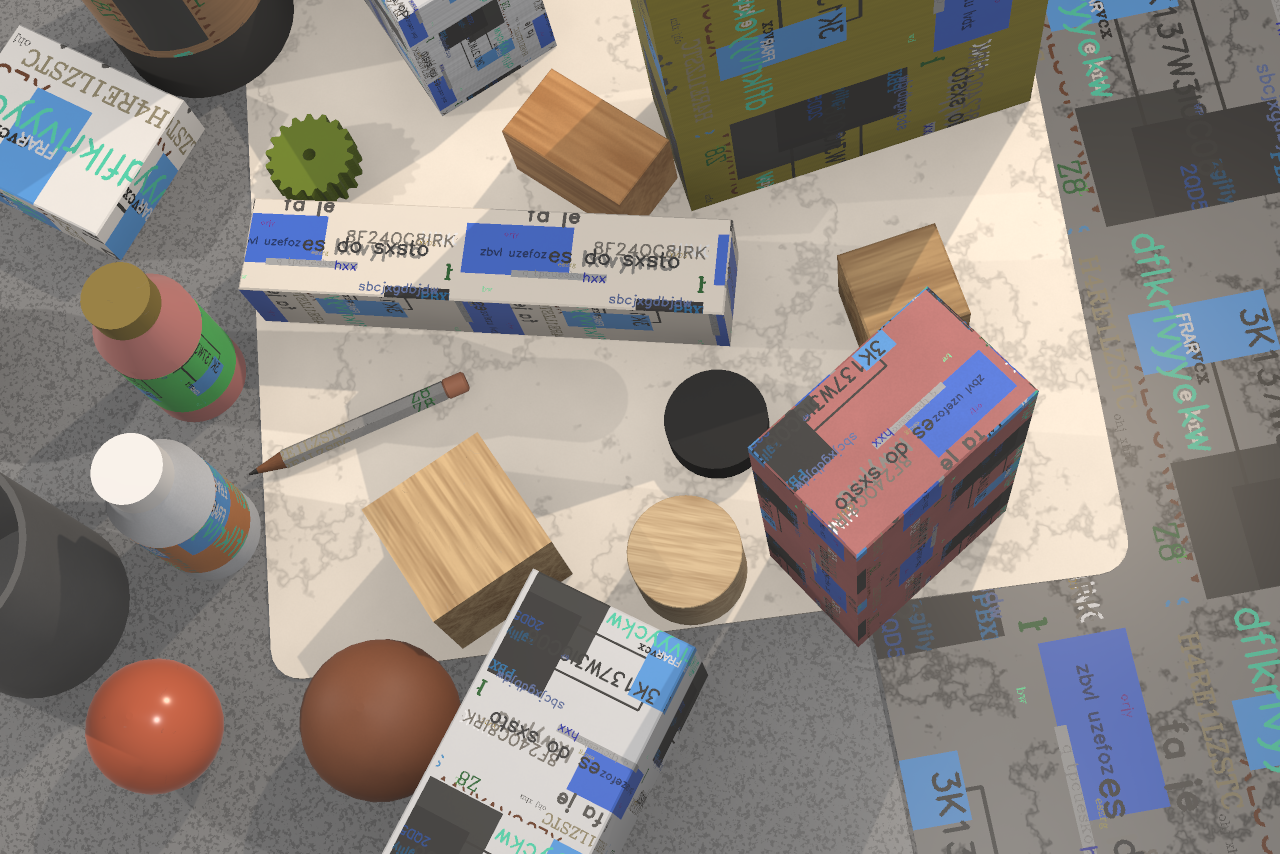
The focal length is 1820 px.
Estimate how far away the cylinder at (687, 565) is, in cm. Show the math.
Physical span: about 5.5 cm
Opposite edges: (670, 498), (703, 623)
Span in the image = sqrt((703 - 670)^2 + (623 - 498)^2) = 129 px
Depth = focal length * physical span / span in the image = 1820 * 5.5 / 129 = 77.6 cm
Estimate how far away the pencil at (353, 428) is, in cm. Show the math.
Physical span: about 10.7 cm
Opposite edges: (249, 473), (466, 380)
Span in the image = sqrt((466 - 249)^2 + (473 - 380)^2) = 236 px
Depth = focal length * physical span / span in the image = 1820 * 10.7 / 236 = 82.5 cm
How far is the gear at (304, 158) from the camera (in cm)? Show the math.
Physical span: about 4.4 cm
Opposite edges: (268, 158), (361, 158)
Span in the image = 361 - 268 = 93 px
Depth = focal length * physical span / span in the image = 1820 * 4.4 / 93 = 86.1 cm
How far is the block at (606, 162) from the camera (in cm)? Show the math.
Physical span: about 7.6 cm
Opposite edges: (520, 108), (661, 197)
Span in the image = sqrt((661 - 520)^2 + (197 - 108)^2) = 167 px
Depth = focal length * physical span / span in the image = 1820 * 7.6 / 167 = 82.8 cm
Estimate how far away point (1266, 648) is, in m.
1.452
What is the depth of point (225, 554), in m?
0.796
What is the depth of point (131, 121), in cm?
86.1
